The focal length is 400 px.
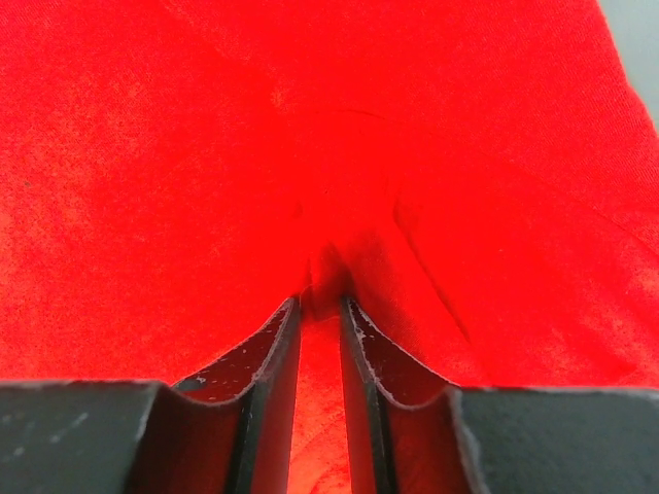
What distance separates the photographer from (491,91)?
119 mm

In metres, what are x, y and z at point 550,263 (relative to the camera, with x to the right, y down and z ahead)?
(0.081, 0.005, 0.148)

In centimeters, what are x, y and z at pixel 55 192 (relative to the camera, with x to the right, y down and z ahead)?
(-8.4, -1.8, 12.2)

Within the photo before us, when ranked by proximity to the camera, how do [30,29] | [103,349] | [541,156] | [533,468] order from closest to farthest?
[533,468]
[30,29]
[541,156]
[103,349]

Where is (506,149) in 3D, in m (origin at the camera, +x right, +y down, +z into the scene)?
(0.056, -0.032, 0.128)

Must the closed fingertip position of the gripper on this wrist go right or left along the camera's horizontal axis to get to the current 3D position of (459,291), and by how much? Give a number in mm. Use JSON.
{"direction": "right", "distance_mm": 54}

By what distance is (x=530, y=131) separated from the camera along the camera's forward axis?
0.125 m

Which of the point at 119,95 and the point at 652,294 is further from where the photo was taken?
the point at 652,294

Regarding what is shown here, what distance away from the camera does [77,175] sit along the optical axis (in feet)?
0.396

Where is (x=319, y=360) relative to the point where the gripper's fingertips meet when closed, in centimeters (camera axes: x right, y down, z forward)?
(0.0, 2.5, 1.5)

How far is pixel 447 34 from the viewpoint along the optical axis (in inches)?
4.35

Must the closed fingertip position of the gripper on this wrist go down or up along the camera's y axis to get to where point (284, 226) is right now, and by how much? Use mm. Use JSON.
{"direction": "up", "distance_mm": 28}

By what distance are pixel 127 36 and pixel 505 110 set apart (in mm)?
109

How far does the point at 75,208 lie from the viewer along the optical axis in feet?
0.411

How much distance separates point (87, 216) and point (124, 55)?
5.1 centimetres

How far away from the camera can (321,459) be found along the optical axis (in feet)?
0.612

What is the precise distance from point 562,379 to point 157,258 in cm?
17.2

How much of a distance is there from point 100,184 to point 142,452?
0.114 meters

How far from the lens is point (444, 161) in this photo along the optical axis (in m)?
0.129

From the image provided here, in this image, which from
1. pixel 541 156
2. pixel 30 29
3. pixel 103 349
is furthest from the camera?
pixel 103 349

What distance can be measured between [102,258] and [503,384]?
0.169 m

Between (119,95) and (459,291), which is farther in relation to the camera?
(459,291)

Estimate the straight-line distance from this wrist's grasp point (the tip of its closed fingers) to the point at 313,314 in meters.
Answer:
0.007

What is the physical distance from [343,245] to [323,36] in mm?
64

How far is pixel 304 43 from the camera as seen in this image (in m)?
0.109

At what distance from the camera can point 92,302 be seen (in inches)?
5.53
